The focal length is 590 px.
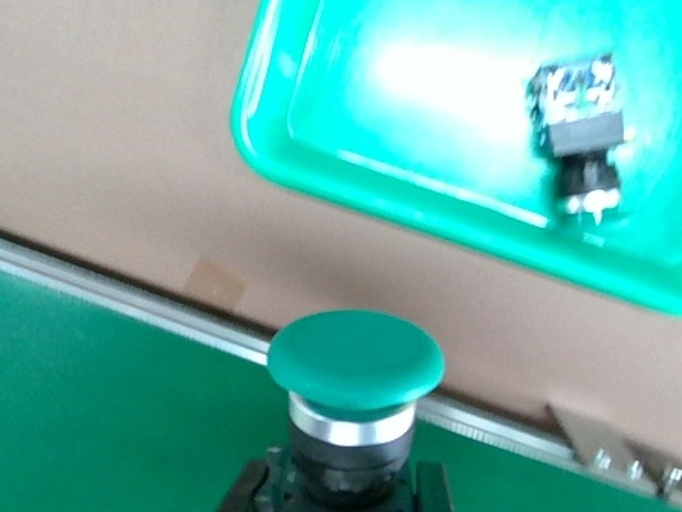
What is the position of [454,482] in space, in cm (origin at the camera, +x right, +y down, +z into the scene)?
(4.8, 9.5, 24.2)

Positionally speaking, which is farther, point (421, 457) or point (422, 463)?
point (421, 457)

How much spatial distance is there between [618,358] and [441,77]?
0.169 meters

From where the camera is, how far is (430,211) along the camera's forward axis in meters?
0.277

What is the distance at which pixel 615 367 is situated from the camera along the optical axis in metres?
0.295

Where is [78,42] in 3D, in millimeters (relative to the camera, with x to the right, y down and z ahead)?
(-132, -108, 313)

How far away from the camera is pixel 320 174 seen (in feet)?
0.923

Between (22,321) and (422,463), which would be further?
(22,321)

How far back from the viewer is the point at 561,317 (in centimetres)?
29.6

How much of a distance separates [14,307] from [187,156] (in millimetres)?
108

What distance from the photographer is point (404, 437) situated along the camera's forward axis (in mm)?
139

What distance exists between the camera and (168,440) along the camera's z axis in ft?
0.846

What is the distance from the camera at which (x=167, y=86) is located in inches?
12.16

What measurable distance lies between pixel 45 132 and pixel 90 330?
0.127 metres

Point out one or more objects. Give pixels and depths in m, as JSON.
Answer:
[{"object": "green button", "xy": [355, 359], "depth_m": 0.139}]

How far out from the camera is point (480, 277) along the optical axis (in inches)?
11.79

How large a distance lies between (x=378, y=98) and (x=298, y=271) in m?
0.096

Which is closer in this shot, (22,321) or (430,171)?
(22,321)
